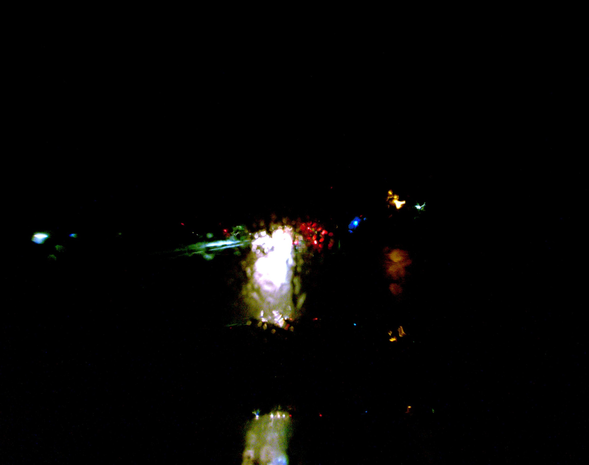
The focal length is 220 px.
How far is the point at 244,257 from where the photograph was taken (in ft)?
45.7

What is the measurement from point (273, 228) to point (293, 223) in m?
9.16

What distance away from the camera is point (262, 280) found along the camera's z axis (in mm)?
7373

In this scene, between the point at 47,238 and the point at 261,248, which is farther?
the point at 47,238

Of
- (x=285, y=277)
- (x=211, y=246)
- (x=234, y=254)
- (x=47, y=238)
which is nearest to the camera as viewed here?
(x=285, y=277)

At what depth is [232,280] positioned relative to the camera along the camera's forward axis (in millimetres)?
7159

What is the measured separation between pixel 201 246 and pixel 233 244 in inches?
326

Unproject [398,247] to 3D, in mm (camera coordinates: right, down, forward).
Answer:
(9524, 1570, 21022)

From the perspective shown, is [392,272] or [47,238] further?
[47,238]

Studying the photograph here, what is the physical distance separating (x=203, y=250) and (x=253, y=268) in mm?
10765

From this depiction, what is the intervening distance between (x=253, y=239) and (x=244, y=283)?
588 inches

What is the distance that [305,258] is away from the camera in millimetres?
12456

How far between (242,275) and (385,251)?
12674 millimetres

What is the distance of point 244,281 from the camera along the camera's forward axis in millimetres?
6920

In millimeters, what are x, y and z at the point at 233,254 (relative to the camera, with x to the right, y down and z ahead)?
(-4794, 1659, 16088)

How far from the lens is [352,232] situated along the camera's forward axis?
47538 millimetres

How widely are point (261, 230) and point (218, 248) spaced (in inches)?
179

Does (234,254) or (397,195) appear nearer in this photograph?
(234,254)

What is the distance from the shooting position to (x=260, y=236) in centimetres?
2141

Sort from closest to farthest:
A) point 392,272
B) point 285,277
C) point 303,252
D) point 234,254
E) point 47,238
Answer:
point 285,277
point 392,272
point 303,252
point 234,254
point 47,238

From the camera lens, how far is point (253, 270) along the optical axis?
878 cm

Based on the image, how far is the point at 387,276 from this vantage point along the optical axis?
23.7ft

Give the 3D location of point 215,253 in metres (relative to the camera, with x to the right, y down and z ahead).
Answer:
(-6.03, 1.62, 15.89)
